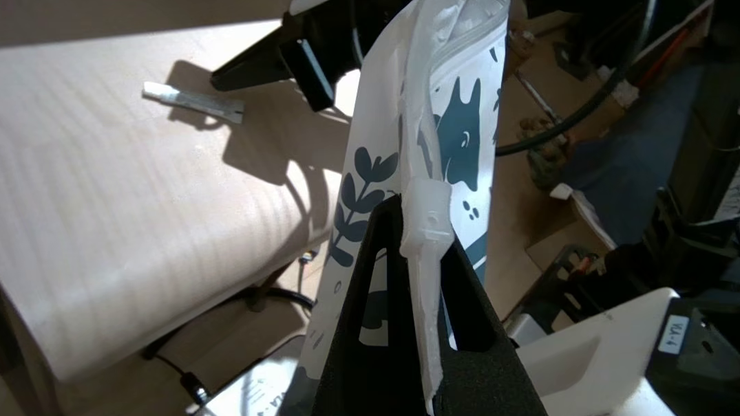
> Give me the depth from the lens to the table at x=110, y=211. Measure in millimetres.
271 mm
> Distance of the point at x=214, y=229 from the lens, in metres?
0.305 m
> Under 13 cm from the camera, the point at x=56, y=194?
no
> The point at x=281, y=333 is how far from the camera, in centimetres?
102.9 cm
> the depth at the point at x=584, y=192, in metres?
1.335 m
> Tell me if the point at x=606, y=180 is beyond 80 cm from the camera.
yes
